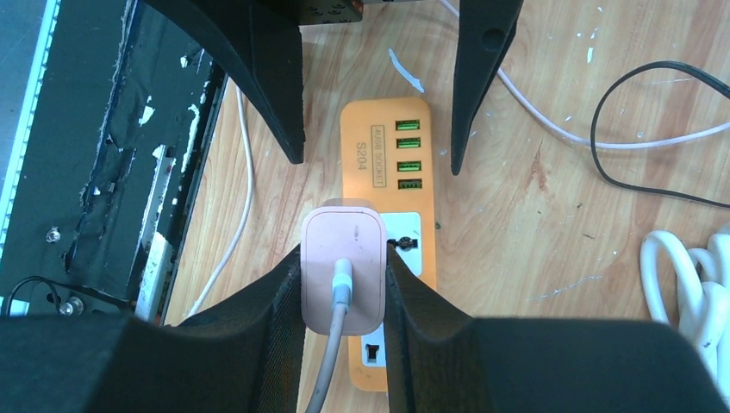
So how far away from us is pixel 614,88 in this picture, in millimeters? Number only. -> 213
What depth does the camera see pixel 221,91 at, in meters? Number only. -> 0.241
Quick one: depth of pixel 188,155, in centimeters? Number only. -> 24.4
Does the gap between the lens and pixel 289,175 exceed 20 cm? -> yes
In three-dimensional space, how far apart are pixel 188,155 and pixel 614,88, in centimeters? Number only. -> 26.5
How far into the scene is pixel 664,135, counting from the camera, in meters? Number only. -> 0.210
